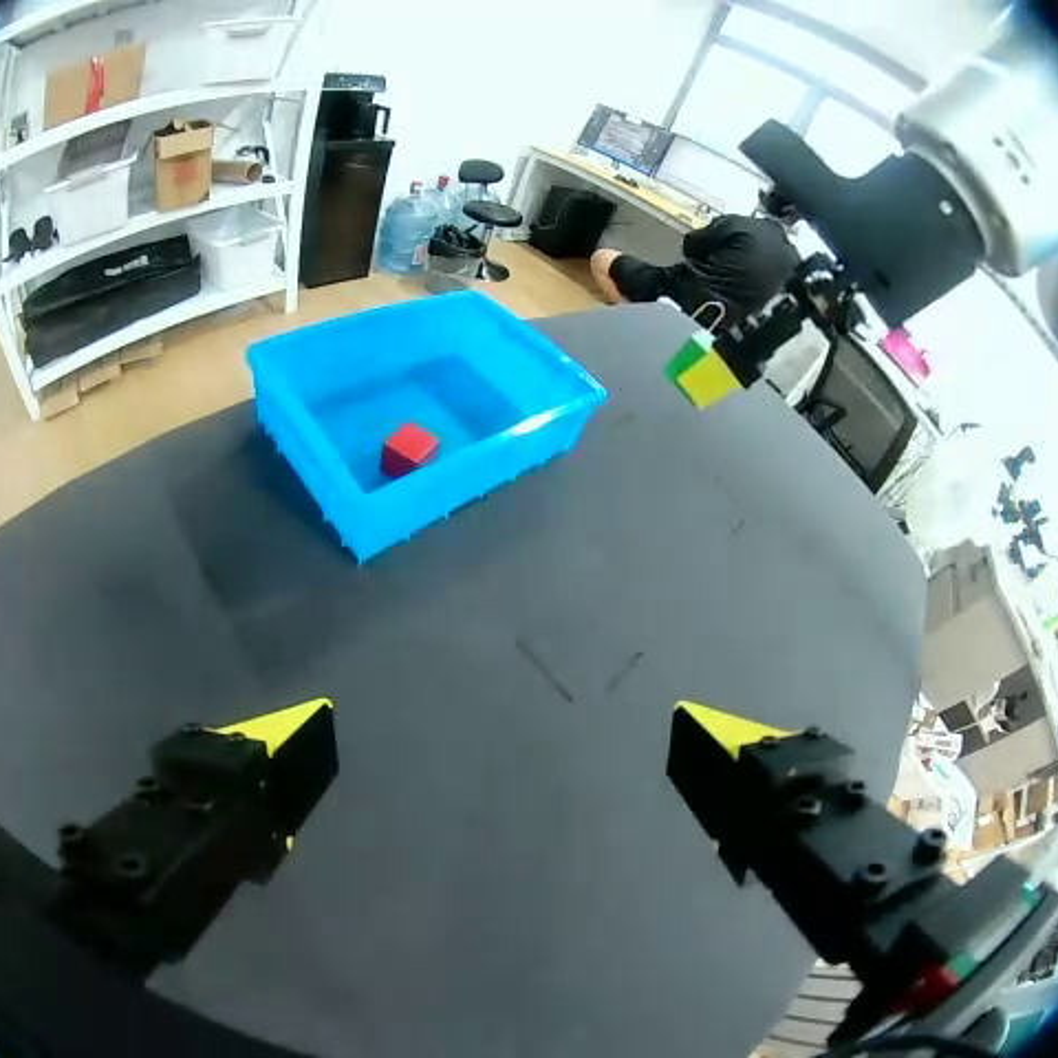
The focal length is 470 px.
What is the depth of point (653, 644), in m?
0.32
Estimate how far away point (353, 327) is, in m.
0.32
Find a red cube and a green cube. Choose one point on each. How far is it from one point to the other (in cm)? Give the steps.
Red cube: at (411, 448), depth ~ 31.0 cm
Green cube: at (702, 371), depth ~ 21.2 cm
Difference in the image plane ~ 16.7 cm
Depth difference = 31.0 - 21.2 = 9.8 cm
Distance = sqrt(difference in the image plane**2 + depth difference**2) = sqrt(16.7**2 + 9.8**2) = 19.4 cm
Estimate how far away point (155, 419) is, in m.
1.12
